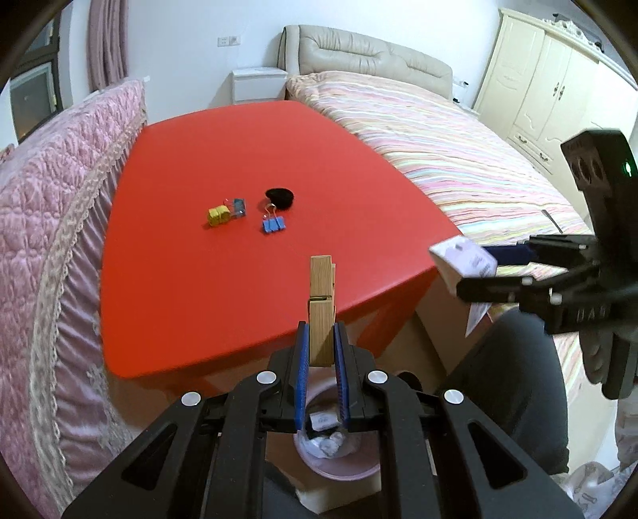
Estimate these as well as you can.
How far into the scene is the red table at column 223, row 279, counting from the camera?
245 millimeters
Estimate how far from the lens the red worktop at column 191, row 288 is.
233 millimeters
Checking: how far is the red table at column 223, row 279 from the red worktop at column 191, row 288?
37 millimeters
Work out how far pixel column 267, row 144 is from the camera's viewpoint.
443 millimeters
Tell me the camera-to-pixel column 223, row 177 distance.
356 millimeters
